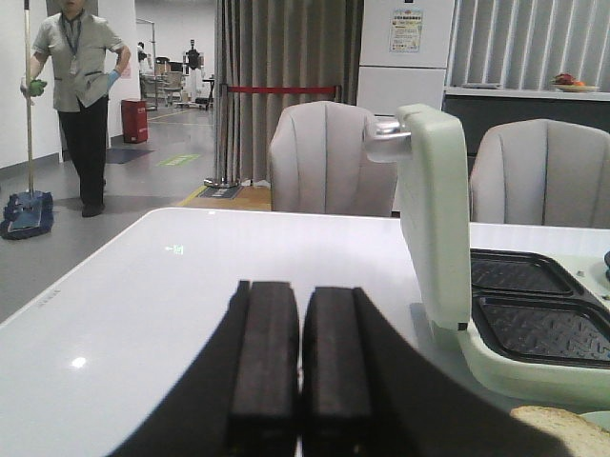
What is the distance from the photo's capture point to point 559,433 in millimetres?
349

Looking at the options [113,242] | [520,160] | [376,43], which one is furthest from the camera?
[376,43]

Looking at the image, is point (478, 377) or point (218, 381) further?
point (478, 377)

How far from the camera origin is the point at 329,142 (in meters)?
1.752

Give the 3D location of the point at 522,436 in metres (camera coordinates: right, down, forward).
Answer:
(0.030, 0.031, 0.064)

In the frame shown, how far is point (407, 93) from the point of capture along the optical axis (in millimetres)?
3123

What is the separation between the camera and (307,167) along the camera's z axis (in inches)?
67.69

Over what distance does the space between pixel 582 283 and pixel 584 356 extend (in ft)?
0.475

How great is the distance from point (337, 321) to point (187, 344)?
1.384 ft

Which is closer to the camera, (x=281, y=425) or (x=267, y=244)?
(x=281, y=425)

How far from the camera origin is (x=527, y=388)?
0.375 meters

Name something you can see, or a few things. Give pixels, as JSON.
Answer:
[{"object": "person", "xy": [82, 86]}]

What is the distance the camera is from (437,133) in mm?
340

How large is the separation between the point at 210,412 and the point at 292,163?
63.46 inches

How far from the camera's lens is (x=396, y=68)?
121.93 inches

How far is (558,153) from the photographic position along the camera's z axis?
133.3cm

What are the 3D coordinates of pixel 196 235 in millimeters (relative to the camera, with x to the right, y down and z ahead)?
(-183, 48, 787)

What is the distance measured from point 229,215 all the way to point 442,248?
60.8cm
